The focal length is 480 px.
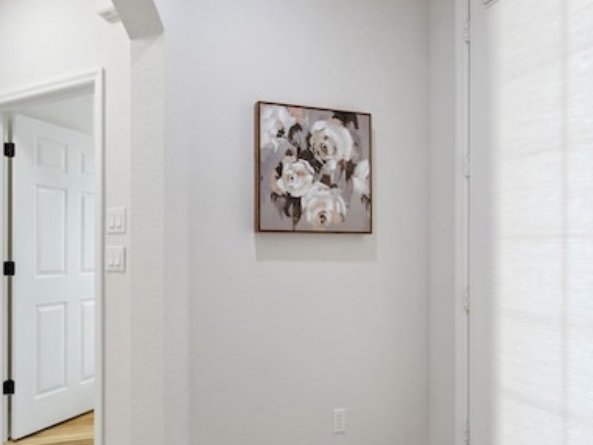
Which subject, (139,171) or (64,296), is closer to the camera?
(139,171)

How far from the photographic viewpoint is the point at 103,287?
2.20 meters

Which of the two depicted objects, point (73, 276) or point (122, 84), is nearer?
point (122, 84)

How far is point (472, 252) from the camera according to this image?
2.30 m

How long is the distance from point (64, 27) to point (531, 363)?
2.69 m

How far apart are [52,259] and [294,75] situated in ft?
6.28

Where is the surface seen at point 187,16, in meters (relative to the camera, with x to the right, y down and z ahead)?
(-0.47, -0.88, 2.06)

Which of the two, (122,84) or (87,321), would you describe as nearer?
(122,84)

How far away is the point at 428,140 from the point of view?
2577 millimetres

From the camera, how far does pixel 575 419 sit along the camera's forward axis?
1845mm

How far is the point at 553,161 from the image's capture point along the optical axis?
1.98 m

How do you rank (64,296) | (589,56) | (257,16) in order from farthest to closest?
(64,296) → (257,16) → (589,56)

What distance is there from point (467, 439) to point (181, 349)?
1.37m

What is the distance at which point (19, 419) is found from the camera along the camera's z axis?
2628 millimetres

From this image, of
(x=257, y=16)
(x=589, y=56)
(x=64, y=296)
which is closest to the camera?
(x=589, y=56)

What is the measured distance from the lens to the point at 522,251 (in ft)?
6.83

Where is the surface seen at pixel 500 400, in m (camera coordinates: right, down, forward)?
(0.86, 0.76, 2.14)

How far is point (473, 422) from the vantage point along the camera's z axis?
224 centimetres

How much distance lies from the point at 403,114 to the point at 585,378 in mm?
1399

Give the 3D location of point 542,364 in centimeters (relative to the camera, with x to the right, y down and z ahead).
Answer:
(94, 56, 197)

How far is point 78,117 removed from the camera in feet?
10.4

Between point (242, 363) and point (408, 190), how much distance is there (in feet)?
3.92

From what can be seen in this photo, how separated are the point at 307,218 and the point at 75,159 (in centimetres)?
192
